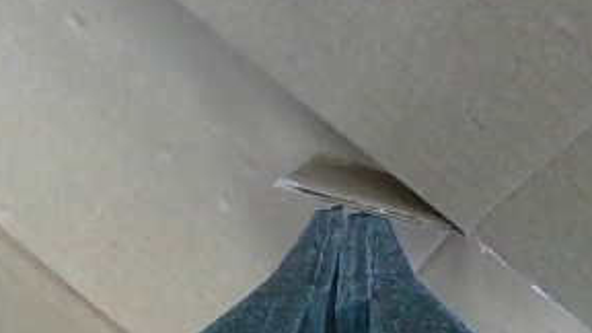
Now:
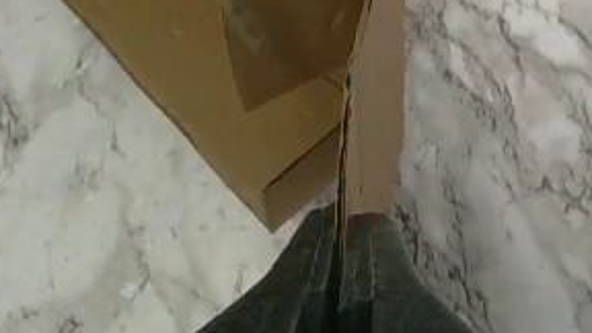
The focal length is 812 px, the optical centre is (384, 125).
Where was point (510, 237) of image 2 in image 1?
out of view
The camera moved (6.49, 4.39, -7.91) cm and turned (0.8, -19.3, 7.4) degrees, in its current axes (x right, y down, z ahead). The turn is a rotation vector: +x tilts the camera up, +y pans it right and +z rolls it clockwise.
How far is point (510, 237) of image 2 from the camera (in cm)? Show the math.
Match in image 1: out of view, so can't triangulate
Depth by eye ≈ 27.5 cm
